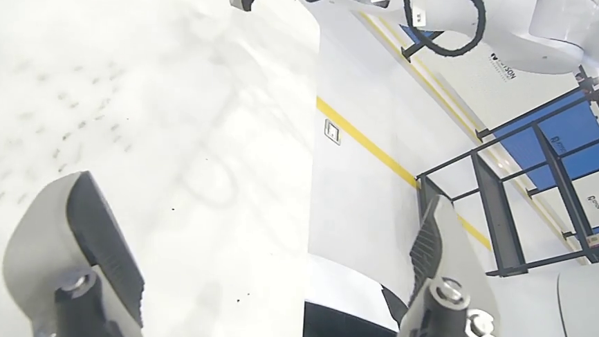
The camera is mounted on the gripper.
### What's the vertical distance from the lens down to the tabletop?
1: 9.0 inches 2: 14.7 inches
1: 9.0 inches

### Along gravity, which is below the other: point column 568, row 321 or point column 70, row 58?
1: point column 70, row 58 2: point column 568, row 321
1: point column 70, row 58

